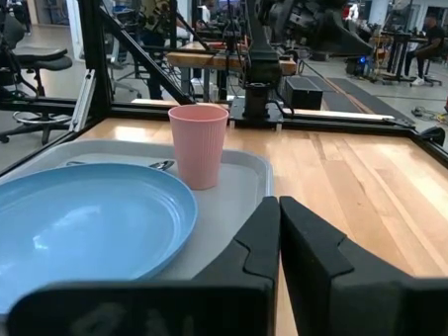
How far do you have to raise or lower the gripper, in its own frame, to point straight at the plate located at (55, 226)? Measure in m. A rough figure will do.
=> 0.14 m down
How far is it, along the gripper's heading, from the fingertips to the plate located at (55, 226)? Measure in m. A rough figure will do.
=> 0.20 m
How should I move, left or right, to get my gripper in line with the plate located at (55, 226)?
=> left
